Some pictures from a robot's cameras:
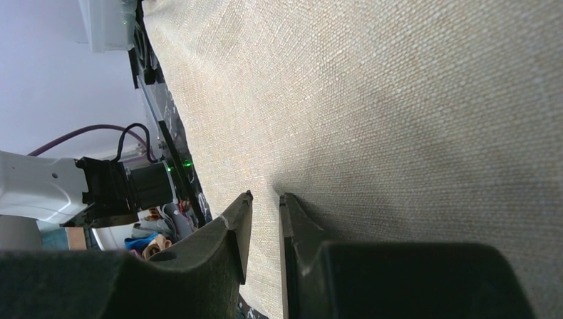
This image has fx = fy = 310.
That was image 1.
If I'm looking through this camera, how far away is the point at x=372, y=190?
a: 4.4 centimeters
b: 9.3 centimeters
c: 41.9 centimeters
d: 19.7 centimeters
b
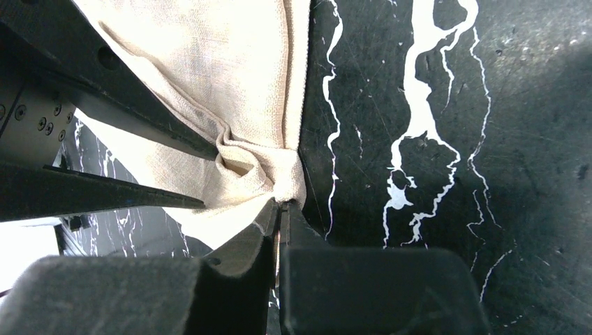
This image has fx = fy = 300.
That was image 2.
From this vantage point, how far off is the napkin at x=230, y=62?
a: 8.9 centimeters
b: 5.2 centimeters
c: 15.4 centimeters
c
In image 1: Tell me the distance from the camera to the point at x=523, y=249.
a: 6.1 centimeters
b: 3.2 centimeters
a
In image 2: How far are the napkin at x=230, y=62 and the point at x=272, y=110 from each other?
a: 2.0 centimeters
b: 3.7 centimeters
b
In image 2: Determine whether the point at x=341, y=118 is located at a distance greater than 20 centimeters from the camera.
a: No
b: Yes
a
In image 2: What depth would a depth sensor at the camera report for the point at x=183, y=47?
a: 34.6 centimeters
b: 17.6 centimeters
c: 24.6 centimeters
b
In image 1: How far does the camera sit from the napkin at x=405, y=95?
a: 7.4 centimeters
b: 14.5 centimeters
a
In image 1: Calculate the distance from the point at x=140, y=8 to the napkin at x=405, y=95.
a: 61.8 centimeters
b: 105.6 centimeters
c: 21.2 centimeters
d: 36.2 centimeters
d
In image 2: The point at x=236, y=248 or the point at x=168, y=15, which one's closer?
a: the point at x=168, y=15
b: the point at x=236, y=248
b
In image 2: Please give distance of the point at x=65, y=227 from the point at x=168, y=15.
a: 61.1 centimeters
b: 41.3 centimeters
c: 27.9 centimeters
a
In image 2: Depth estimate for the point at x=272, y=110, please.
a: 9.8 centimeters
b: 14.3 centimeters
b
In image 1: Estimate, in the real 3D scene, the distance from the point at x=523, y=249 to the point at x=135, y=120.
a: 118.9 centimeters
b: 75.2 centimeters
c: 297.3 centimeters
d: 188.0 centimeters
b
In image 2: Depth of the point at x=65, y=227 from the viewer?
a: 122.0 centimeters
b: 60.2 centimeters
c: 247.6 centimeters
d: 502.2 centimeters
b
